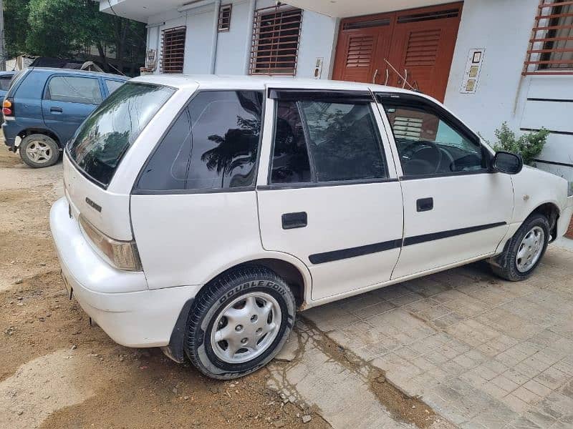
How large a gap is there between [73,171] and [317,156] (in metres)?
1.47

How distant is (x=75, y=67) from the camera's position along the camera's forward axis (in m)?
13.5

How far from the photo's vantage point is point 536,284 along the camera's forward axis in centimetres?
406

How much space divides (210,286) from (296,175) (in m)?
0.80

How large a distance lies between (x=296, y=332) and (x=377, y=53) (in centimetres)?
594

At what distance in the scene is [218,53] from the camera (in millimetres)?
11430

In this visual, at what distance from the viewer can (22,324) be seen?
2.87m

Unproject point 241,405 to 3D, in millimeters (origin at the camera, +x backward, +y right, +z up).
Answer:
(-2316, -248, -1043)

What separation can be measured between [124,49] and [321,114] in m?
19.1

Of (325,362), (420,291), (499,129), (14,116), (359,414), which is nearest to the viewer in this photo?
(359,414)

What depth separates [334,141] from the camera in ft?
8.84

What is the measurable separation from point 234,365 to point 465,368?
4.84 feet

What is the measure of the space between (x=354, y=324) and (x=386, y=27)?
5.85 metres

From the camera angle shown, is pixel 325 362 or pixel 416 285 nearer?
pixel 325 362

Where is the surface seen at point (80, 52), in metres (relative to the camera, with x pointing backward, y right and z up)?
(-20.09, -9.72, 7.66)

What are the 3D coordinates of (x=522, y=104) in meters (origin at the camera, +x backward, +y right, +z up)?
(-5.62, 3.12, 1.46)

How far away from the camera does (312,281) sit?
2.64m

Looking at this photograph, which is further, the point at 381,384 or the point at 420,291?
the point at 420,291

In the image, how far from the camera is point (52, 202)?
5645 millimetres

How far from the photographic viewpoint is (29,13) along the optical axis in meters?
19.6

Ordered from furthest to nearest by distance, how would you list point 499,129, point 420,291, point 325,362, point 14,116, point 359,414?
1. point 14,116
2. point 499,129
3. point 420,291
4. point 325,362
5. point 359,414

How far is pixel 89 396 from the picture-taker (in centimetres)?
229

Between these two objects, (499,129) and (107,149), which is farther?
(499,129)
